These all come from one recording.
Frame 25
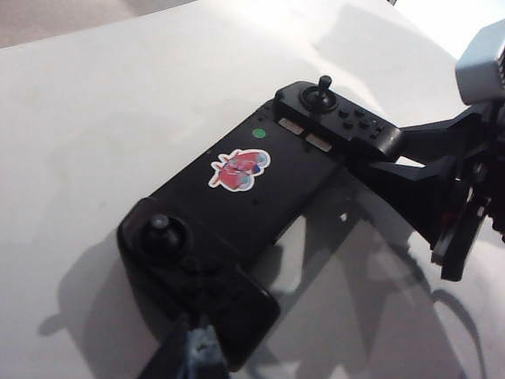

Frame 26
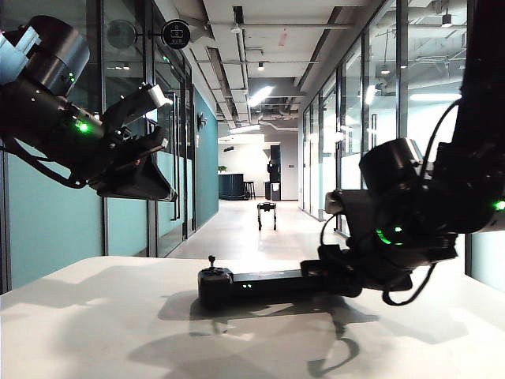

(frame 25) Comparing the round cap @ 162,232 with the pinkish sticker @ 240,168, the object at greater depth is the pinkish sticker.
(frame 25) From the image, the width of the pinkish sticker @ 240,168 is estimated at 4 centimeters.
